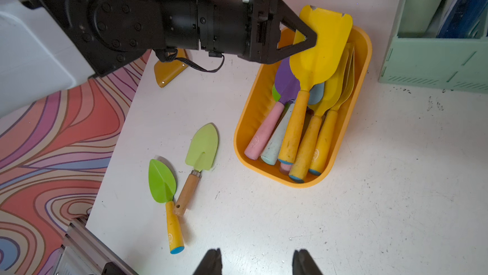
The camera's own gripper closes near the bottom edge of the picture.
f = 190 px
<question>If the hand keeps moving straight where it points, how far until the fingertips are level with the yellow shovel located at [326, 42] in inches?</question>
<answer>9.4</answer>
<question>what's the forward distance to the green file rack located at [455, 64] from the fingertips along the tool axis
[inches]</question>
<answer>7.9</answer>
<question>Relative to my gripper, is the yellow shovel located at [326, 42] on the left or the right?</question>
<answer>right</answer>
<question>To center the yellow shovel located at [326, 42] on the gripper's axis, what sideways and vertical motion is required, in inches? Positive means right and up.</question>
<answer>(+3.5, +3.9)</answer>
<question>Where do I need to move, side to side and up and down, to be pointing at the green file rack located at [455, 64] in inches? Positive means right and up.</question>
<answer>(+9.6, +3.0)</answer>
